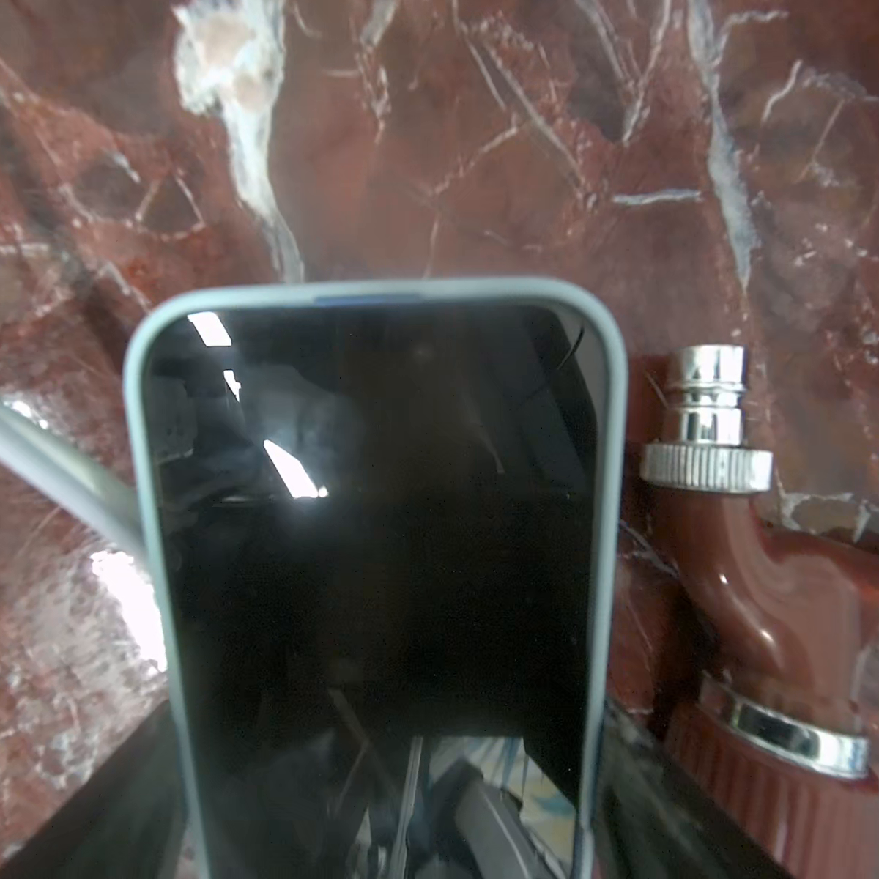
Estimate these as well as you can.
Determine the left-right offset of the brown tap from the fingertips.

right by 8.6 cm

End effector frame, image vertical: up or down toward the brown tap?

up

